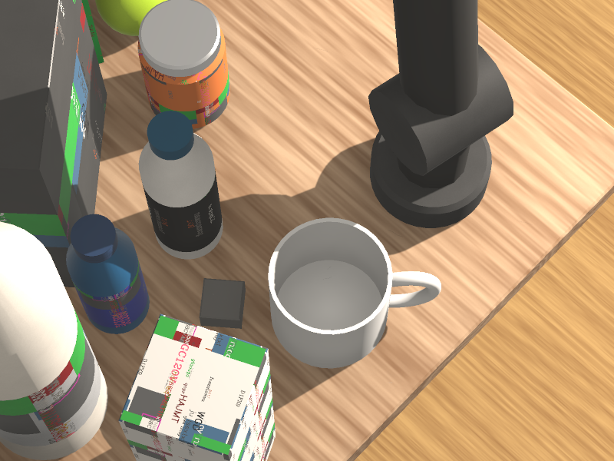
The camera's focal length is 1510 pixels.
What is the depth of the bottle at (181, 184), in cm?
103.4
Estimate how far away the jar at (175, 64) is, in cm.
111.9
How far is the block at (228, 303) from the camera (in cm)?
111.5
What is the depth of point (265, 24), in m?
1.21
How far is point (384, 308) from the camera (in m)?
1.05
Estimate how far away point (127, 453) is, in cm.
108.1
